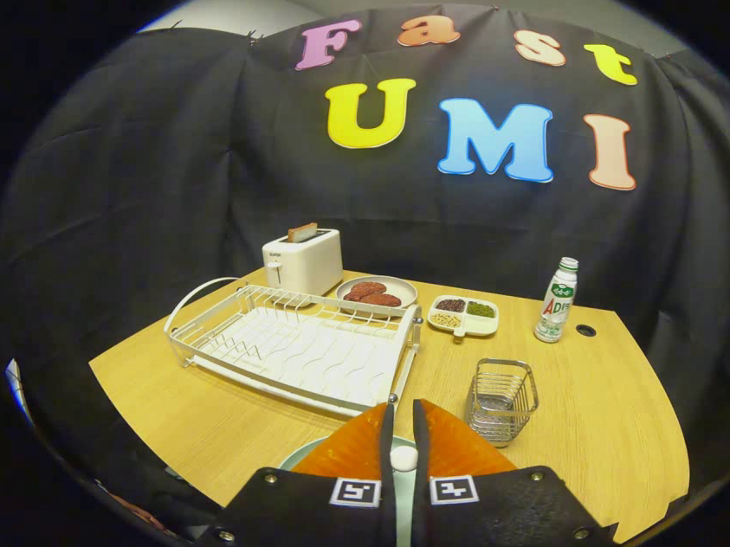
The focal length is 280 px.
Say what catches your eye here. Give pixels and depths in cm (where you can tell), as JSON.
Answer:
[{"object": "pale green plate", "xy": [301, 456]}, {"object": "narrow white spoon", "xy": [403, 459]}, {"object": "white toaster", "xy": [302, 260], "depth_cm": 62.1}, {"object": "white dish rack", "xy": [295, 346], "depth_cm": 49.6}, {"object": "small bottle", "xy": [557, 301], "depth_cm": 45.0}, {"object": "wire basket", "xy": [501, 400]}]

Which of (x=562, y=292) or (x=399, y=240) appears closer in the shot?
(x=562, y=292)

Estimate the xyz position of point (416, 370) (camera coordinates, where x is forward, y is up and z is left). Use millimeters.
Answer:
(442, -184, -82)

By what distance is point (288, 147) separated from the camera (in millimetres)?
882

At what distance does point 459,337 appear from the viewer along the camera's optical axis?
1.670 feet

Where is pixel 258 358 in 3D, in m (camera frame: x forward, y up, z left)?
(0.459, -0.167, 0.194)

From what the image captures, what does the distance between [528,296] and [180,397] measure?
0.94m

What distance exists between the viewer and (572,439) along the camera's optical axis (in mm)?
233

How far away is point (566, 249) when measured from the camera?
682mm

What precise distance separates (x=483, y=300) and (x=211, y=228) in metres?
0.98

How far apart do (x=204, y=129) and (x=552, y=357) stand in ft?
4.22

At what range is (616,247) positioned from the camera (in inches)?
23.70

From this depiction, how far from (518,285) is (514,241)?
159 mm

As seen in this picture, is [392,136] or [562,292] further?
[392,136]

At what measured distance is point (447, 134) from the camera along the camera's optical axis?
71.6 centimetres

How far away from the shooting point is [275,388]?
0.38 metres

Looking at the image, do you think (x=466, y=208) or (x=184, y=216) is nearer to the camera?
(x=466, y=208)

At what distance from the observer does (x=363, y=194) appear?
862 mm
